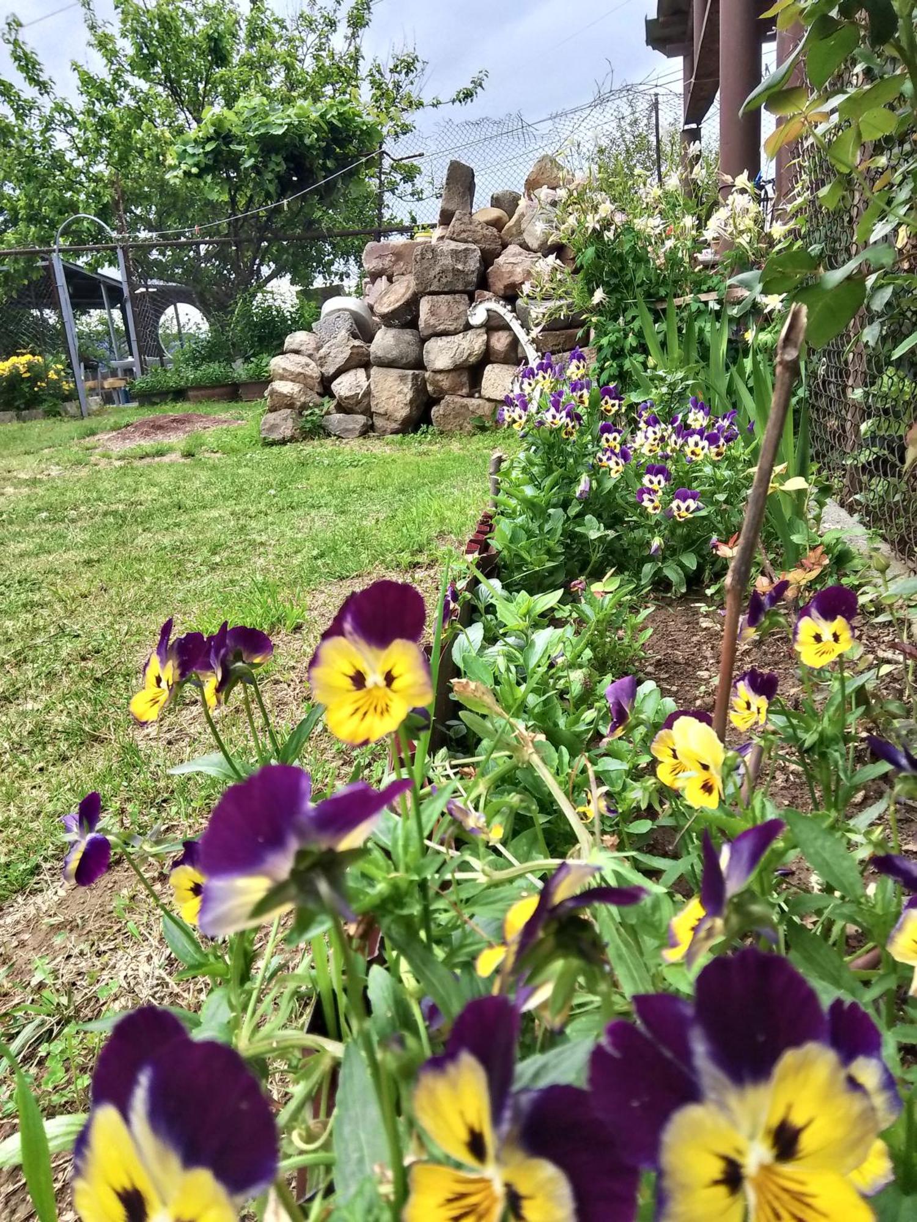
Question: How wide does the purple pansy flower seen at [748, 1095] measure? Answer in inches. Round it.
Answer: 2 in

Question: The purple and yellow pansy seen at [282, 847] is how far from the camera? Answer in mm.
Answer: 197 mm

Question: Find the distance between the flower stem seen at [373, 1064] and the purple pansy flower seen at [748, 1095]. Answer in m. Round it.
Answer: 0.07 m

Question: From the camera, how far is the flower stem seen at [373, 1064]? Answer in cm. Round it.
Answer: 21 cm

